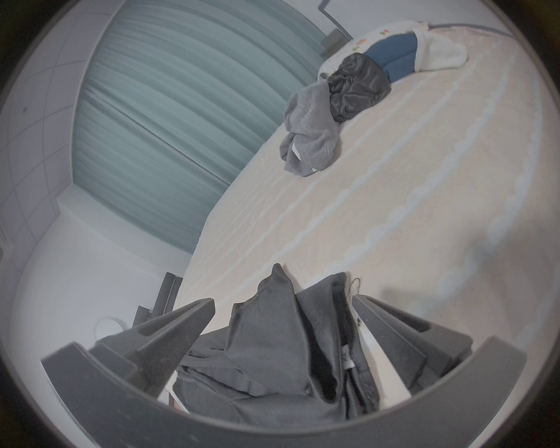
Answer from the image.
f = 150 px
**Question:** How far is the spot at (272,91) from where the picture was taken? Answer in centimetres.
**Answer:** The camera depth at the spot at (272,91) is 106.9cm.

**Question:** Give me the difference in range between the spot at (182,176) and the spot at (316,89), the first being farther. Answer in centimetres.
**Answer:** Behind the spot at (316,89), at a greater camera distance, sits the spot at (182,176), by 127.4cm.

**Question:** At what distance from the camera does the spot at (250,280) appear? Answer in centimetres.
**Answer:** The spot at (250,280) appears at a camera distance of 27.1cm.

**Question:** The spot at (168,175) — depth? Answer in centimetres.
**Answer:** From where the picture was taken, the spot at (168,175) is about 149.6cm away.

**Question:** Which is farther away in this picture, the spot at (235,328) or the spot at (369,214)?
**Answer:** Of the spot at (235,328) and the spot at (369,214), the one with the larger depth is the spot at (235,328).

